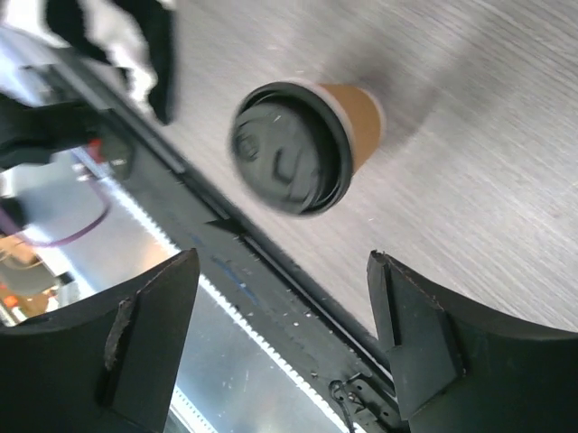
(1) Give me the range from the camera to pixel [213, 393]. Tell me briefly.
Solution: The distance between the lens and pixel [213, 393] is 63.7 centimeters.
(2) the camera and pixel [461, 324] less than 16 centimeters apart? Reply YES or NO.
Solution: YES
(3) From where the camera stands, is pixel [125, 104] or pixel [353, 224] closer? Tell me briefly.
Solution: Comparing pixel [125, 104] with pixel [353, 224], the nearer to the camera is pixel [353, 224].
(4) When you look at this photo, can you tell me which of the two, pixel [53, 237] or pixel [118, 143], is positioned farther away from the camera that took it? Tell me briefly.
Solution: Ranking pixel [53, 237] and pixel [118, 143] by depth, the farther comes out as pixel [53, 237].
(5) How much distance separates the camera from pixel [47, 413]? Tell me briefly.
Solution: From the viewpoint of this photo, pixel [47, 413] is 6.1 centimeters away.
